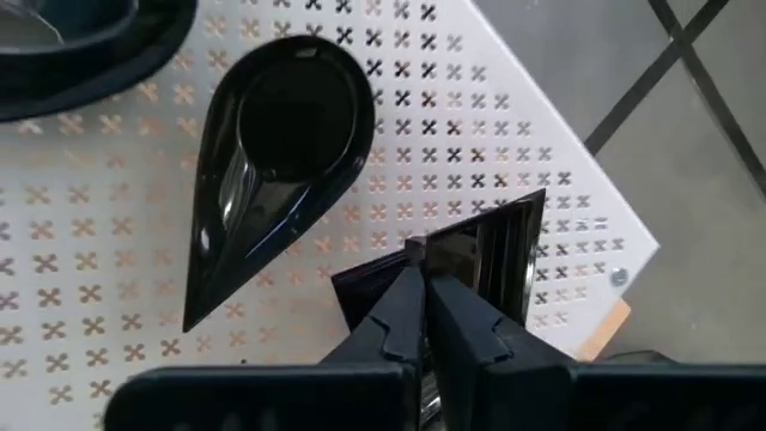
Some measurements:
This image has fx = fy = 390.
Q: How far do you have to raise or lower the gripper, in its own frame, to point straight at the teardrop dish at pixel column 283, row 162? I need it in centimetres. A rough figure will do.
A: Shift 3 cm up.
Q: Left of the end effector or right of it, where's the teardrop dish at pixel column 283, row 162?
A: I'm going with left.
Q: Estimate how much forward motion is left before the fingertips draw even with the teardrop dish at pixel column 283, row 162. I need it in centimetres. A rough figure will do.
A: About 3 cm, forward only.
